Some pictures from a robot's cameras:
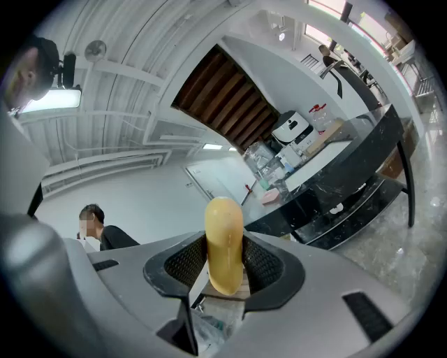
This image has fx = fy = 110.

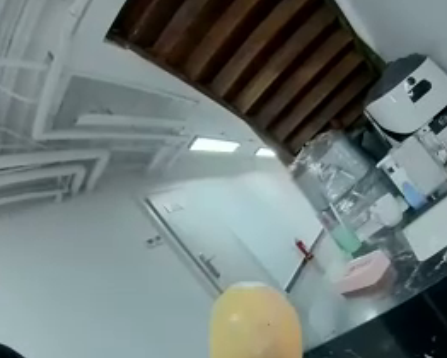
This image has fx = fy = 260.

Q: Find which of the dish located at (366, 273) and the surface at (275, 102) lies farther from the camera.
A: the surface at (275, 102)
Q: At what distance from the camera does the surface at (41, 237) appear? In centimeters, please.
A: around 176 cm
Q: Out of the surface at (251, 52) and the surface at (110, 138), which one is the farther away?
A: the surface at (110, 138)
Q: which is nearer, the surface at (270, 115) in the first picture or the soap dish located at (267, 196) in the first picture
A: the soap dish located at (267, 196) in the first picture
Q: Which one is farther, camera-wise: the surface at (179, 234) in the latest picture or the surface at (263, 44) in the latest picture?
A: the surface at (179, 234) in the latest picture
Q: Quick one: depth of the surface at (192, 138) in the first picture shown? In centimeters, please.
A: around 248 cm
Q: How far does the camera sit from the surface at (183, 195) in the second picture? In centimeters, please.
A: around 324 cm
